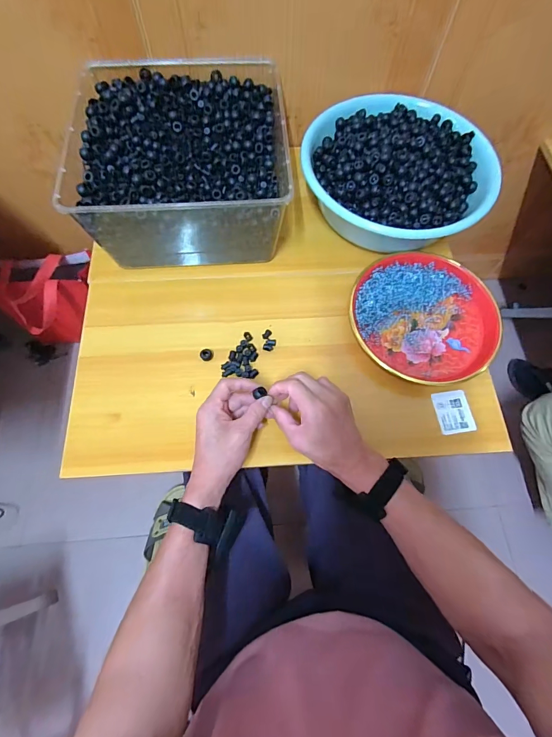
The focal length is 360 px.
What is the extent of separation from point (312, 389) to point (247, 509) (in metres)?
0.210

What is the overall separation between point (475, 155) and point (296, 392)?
47.1 centimetres

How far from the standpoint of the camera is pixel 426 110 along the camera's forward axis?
0.567 m

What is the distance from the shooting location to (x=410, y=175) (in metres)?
0.514

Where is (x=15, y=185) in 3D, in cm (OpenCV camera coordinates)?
(-48.2, -33.9, 66.5)

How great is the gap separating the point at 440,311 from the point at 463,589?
0.366 m

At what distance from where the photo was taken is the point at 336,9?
0.481 m

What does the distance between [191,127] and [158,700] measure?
672mm

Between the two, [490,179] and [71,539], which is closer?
[490,179]

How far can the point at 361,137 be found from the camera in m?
0.540

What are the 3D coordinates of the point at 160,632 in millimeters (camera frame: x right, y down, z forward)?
(-104, 238, 323)

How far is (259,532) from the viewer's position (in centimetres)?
49.3

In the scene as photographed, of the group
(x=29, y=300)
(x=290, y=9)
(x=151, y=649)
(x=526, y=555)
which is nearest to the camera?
(x=151, y=649)

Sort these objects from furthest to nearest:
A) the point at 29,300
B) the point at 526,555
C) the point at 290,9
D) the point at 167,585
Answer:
the point at 526,555 → the point at 29,300 → the point at 290,9 → the point at 167,585

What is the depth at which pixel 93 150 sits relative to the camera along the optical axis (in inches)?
19.16

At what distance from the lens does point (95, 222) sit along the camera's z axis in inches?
18.17

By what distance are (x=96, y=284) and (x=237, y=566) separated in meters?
0.452

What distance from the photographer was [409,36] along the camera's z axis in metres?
0.508

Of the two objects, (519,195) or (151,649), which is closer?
(151,649)

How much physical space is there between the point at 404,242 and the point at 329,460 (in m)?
0.367

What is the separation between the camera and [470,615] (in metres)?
0.337

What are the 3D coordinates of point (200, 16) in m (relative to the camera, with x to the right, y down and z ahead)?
(-0.098, -0.459, 0.469)

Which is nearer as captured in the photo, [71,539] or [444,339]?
[444,339]
